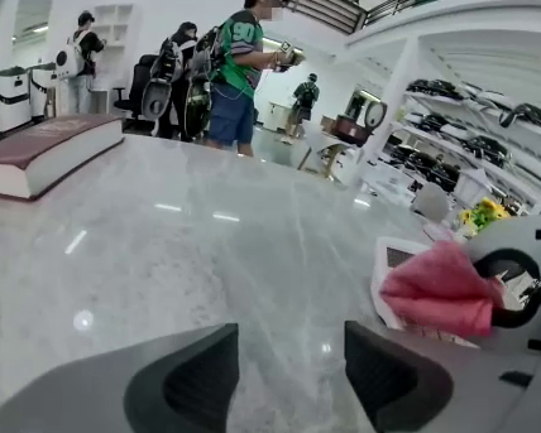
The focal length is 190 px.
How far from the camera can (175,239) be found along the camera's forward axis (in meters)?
0.155

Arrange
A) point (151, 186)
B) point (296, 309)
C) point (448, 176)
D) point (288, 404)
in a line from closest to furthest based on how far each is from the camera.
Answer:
point (288, 404) → point (296, 309) → point (151, 186) → point (448, 176)

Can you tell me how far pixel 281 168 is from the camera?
0.379m

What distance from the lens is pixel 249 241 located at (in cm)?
17.9

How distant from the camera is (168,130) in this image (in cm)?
239.2

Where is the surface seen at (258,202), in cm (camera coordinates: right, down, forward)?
(-1.5, -1.8, 24.3)

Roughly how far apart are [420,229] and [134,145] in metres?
0.599

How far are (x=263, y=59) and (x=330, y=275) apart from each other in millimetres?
1383

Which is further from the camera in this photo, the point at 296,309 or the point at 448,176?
the point at 448,176

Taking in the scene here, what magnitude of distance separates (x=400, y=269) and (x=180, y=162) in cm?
30.9

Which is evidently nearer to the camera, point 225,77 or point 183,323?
point 183,323

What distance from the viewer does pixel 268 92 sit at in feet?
14.642

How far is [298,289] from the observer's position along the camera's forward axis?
0.481 ft

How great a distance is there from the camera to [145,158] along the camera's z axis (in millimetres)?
260

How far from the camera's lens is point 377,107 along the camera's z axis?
58.18 inches

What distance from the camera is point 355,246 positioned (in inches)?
8.73

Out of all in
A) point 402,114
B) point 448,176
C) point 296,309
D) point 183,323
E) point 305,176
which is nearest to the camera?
point 183,323

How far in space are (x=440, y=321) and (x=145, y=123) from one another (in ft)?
11.970

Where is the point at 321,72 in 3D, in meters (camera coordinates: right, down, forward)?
(1.283, -3.930, 4.404)

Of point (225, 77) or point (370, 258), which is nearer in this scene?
point (370, 258)

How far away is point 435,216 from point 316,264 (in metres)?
1.345

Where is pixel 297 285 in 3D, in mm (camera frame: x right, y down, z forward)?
(22, 58, 150)

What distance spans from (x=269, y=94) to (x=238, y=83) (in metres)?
4.033
